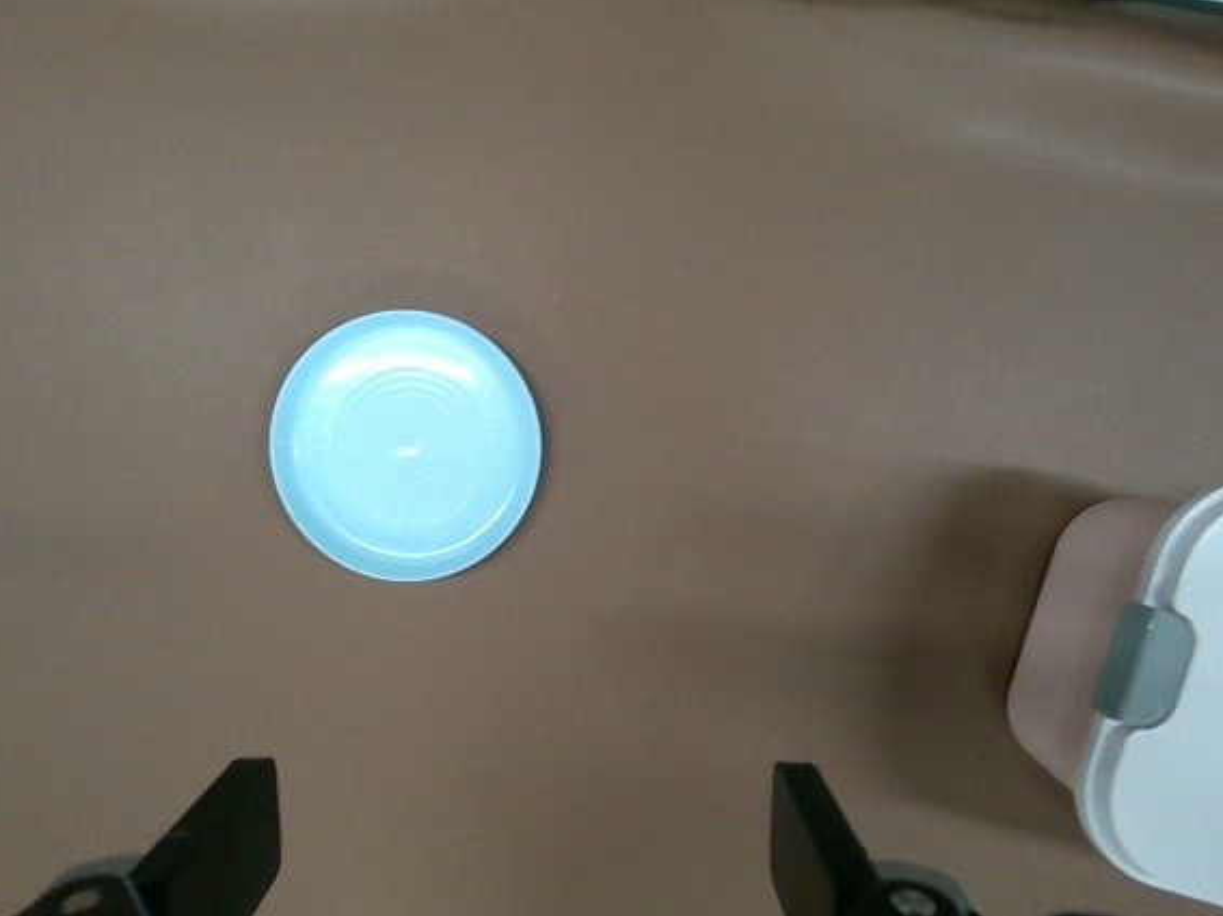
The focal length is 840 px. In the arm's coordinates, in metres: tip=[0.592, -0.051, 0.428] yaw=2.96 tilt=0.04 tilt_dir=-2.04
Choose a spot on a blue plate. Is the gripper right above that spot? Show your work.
Blue plate: at (409, 443)
Spot straight below the gripper: (557, 549)
Gap right in the image ≈ -0.101 m
Gap up in the image ≈ 0.077 m
Image right, in the arm's axes = (cos(yaw), sin(yaw)) = (cos(2.96), sin(2.96)) = (-0.984, 0.181)
Image up, in the arm's axes = (-sin(yaw), cos(yaw)) = (-0.181, -0.984)
Move = gap right × image right + gap up × image up = -0.101 × (-0.984, 0.181) + 0.077 × (-0.181, -0.984) = (0.085, -0.094) m
New position = tip + move = (0.592, -0.051) + (0.085, -0.094) = (0.677, -0.145) m
Distance to move = √(0.085² + (-0.094)²) = 0.127 m
Lined up (within 0.02 m)? 0.127 ≥ 0.02, so no
